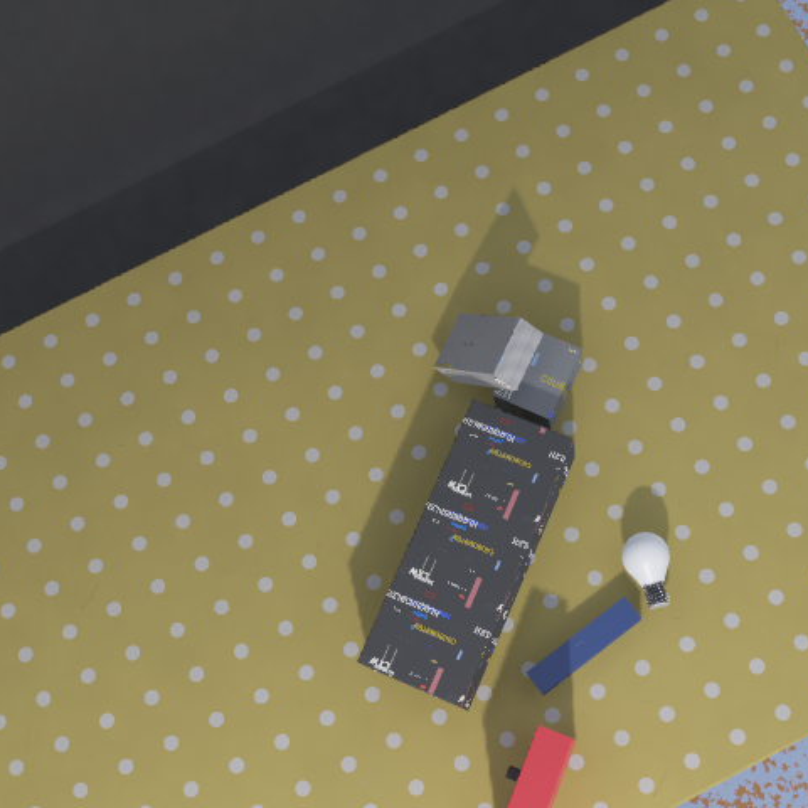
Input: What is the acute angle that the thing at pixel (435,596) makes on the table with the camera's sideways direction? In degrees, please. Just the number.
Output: 66
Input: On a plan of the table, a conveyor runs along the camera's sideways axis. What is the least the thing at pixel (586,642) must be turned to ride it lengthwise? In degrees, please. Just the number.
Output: 36
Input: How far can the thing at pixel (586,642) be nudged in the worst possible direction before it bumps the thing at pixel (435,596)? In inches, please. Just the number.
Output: 1
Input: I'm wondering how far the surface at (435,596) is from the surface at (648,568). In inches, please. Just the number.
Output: 6
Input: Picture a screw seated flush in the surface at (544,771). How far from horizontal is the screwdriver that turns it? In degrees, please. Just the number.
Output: 90
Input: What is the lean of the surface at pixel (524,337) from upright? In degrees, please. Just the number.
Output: 45
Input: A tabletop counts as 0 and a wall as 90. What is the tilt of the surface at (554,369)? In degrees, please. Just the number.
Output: 0
